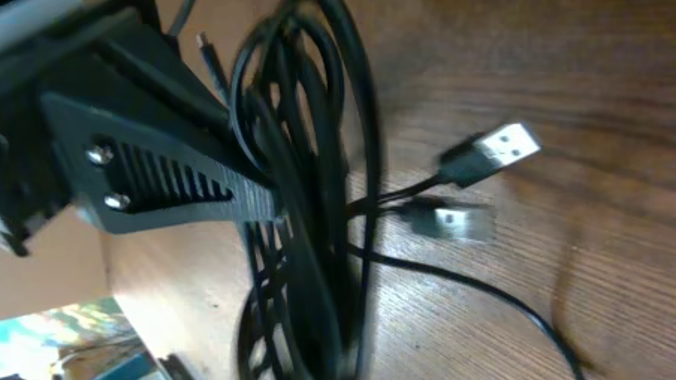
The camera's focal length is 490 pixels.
**Hey, how wide's the plug located at 497,148?
1: 0.029 metres 2: 0.016 metres**
2

**depth from camera for the plug located at 497,148
1: 0.183 metres 2: 0.275 metres**
1

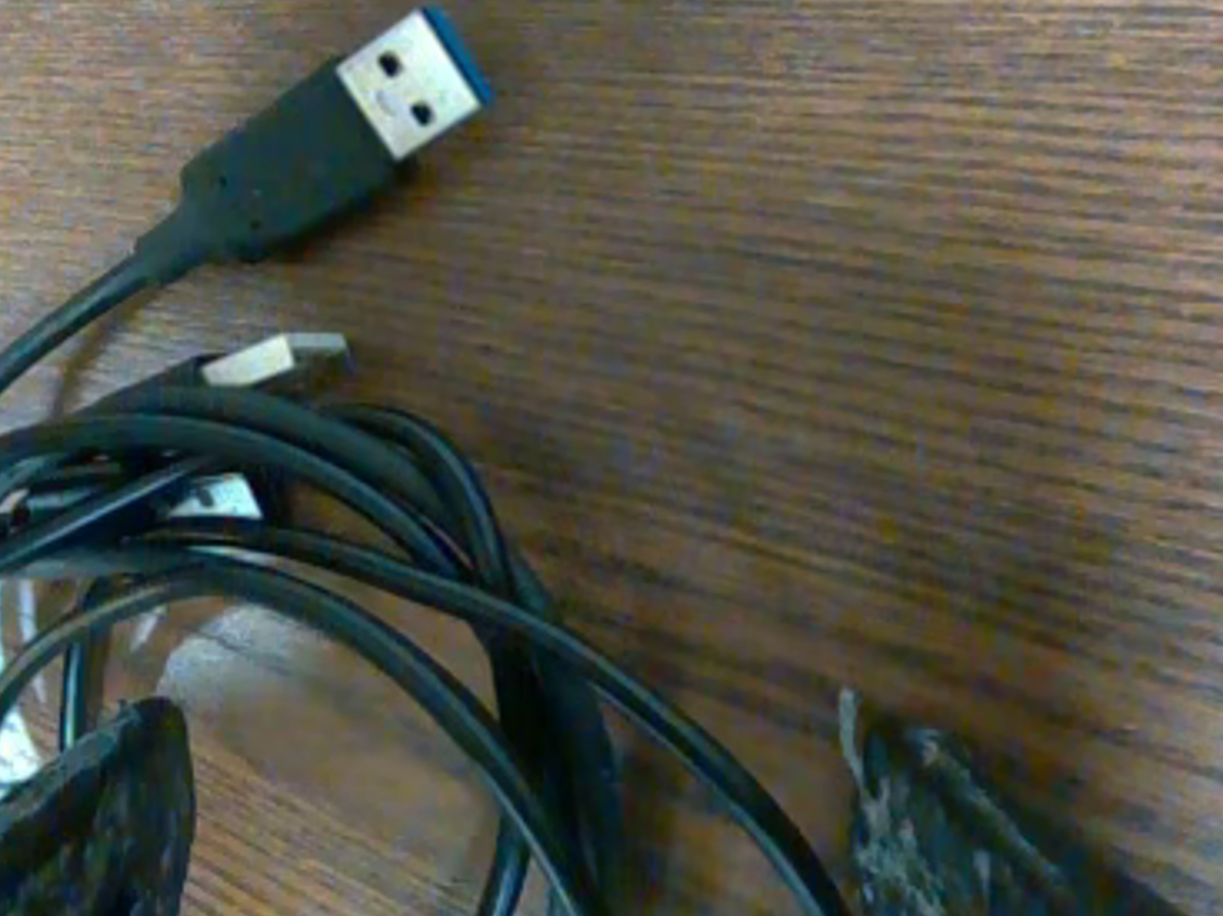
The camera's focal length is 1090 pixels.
**Hey, how wide's the USB plug located at 301,164 in meters?**
0.015 metres.

**depth from camera for the USB plug located at 301,164
1: 0.123 metres 2: 0.077 metres 3: 0.197 metres**
1

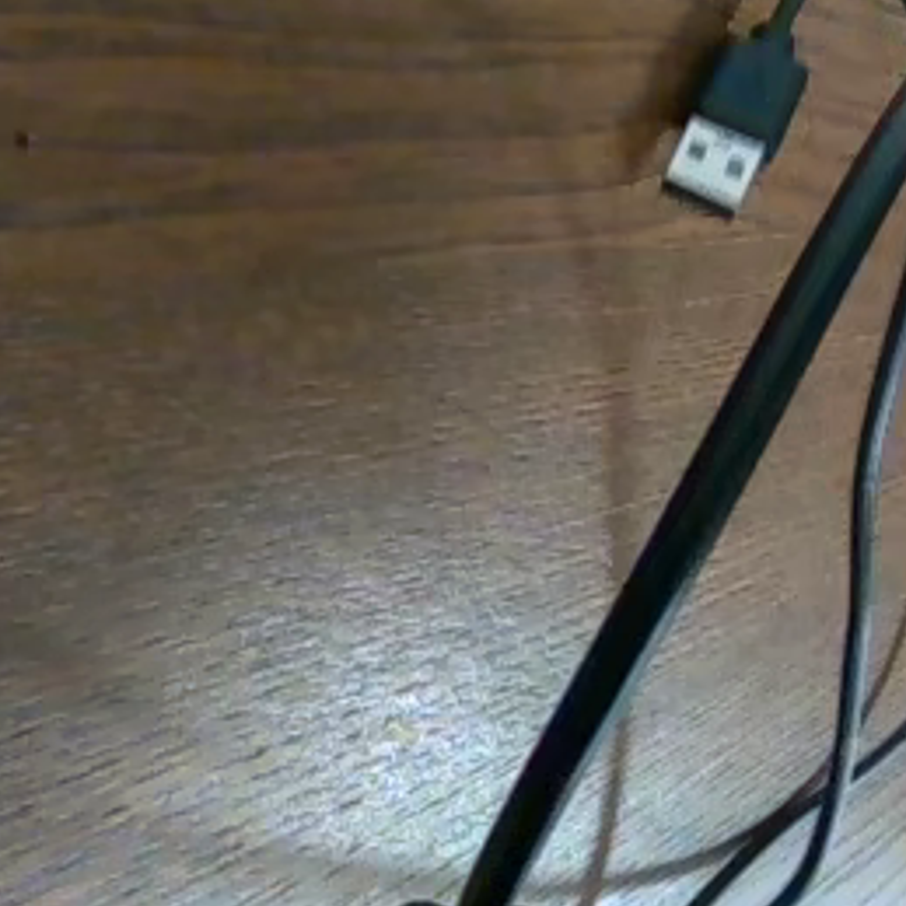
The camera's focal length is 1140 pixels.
**depth from camera for the USB plug located at 750,96
1: 0.099 metres 2: 0.174 metres 3: 0.306 metres 4: 0.056 metres**
2

